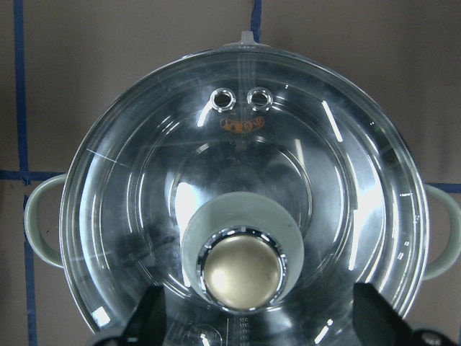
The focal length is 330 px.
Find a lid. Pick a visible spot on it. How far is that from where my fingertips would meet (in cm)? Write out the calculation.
Where the fingertips would meet: at (257, 296), depth ≈ 16.0 cm
Lid: at (256, 122), depth ≈ 25.8 cm
Forward = object depth − fingertip depth = 25.8 − 16.0 = 9.8 cm
Right of the fingertips ≈ 0.6 cm
Down from the fingertips ≈ -9.7 cm
Distance = √(forward² + right² + down²) = √(9.8² + 0.6² + (-9.7)²) = 13.8 cm
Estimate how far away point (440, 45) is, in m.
0.334
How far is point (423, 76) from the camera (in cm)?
33.8
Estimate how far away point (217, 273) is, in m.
0.159
